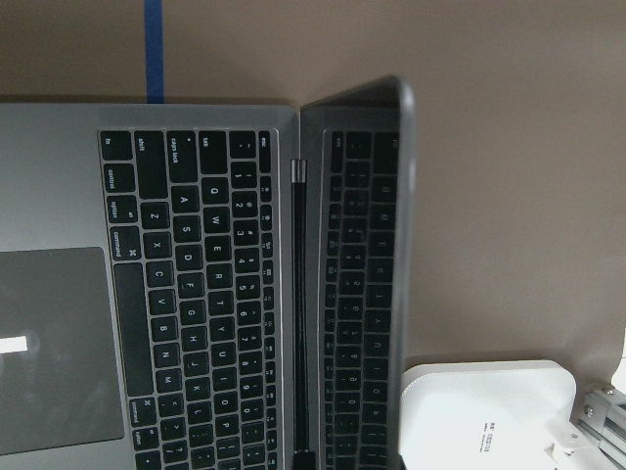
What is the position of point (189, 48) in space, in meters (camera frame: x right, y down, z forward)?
(-0.075, -0.114, 0.274)

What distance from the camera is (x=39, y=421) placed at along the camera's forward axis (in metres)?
0.300

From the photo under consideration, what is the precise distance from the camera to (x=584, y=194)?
366mm

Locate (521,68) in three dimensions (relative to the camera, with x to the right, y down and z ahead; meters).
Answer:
(0.151, -0.122, 0.327)

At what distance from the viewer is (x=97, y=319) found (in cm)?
29.2

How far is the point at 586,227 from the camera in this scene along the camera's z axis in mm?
374

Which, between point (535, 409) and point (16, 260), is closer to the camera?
point (16, 260)

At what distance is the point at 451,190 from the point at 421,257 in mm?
54

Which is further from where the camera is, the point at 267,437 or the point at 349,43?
the point at 267,437

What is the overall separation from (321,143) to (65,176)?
0.159 m

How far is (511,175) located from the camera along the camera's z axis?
346 millimetres

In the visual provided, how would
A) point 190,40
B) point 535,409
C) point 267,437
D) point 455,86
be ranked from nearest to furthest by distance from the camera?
point 190,40 < point 455,86 < point 267,437 < point 535,409

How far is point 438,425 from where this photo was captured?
37.6 centimetres

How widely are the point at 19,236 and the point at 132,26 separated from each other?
14.2cm

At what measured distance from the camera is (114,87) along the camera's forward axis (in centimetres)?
27.0

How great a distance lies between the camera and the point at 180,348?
308 millimetres

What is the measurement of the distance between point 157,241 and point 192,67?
0.110 m

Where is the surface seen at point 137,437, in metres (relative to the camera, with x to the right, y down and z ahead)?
(-0.122, 0.140, 0.316)

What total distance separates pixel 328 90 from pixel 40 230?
19.9cm

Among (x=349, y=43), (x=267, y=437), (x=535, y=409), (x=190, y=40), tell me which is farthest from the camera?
(x=535, y=409)

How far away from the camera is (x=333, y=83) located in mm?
298

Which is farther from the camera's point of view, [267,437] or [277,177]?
[267,437]

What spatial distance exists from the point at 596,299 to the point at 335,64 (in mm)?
302
